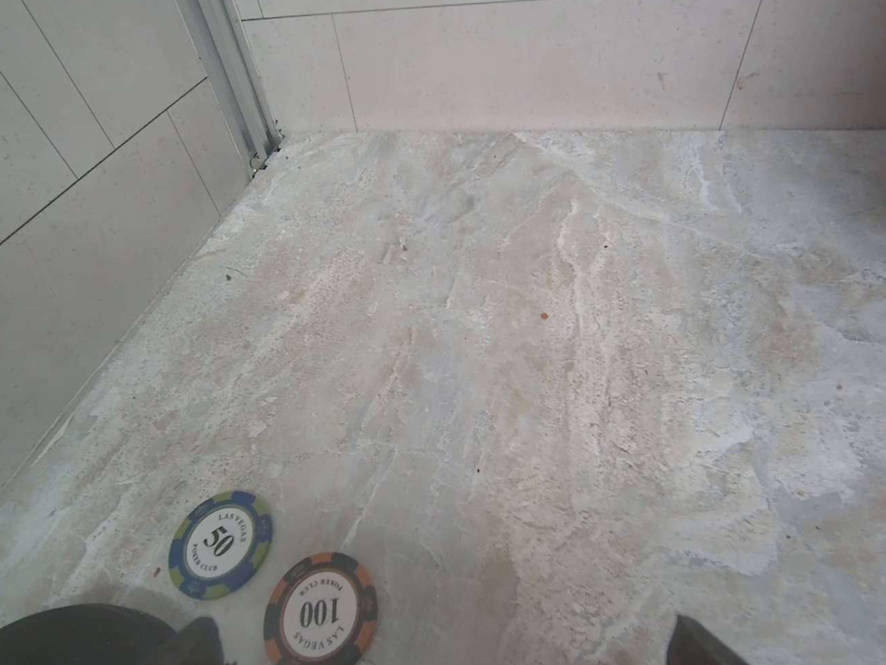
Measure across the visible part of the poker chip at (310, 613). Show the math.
True size ≈ 3.9 cm
Opposite edges: (270, 599), (372, 637)
Size in pixels = √((372 − 270)² + (637 − 599)²) = 109 px
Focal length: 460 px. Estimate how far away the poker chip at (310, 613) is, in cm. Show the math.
Depth = focal length × true size ÷ size in pixels = 460 × 3.9 ÷ 109 = 16.5 cm
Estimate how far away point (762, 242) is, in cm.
24.7
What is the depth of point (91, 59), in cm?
28.7
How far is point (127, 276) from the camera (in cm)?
31.0
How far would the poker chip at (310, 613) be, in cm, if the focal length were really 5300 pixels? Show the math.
Depth = focal length × true size ÷ size in pixels = 5300 × 3.9 ÷ 109 = 189.6 cm
